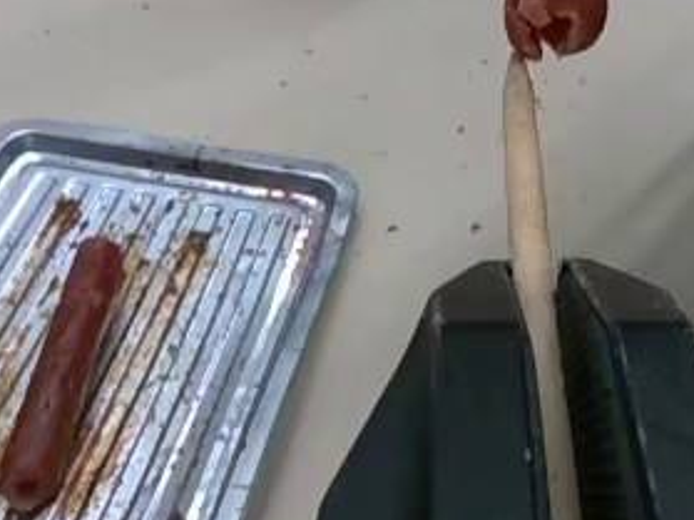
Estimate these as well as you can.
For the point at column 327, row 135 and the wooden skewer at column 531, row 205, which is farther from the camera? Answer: point at column 327, row 135
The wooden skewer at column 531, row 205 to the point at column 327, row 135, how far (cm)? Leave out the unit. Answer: 27.3
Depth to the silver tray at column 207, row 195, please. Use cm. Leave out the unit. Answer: 35.4
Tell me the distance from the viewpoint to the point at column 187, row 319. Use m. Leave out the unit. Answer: 0.315
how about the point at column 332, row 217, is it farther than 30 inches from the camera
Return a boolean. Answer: false
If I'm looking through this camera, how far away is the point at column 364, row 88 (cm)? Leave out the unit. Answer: 40.2
